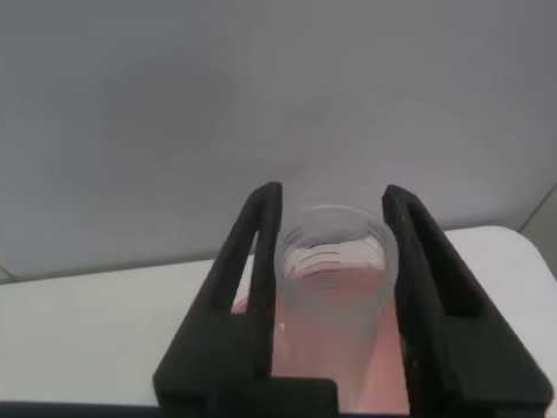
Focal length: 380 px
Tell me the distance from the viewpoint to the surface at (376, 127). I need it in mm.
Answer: 202
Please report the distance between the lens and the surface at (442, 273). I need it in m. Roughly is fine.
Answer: 0.09
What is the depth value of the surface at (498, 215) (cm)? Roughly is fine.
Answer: 28
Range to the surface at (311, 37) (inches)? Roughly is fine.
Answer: 6
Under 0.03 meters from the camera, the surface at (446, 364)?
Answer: no
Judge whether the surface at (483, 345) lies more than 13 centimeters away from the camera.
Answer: no
